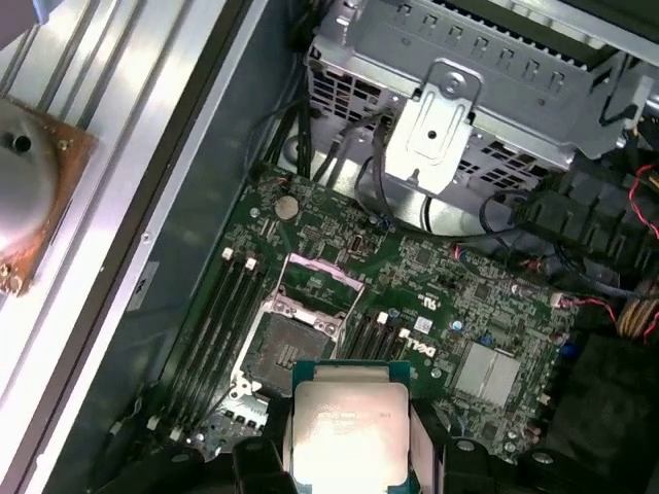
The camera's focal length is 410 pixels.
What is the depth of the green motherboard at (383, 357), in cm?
34.7
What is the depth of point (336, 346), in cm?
34.1
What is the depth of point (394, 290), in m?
0.347
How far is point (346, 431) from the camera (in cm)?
14.9
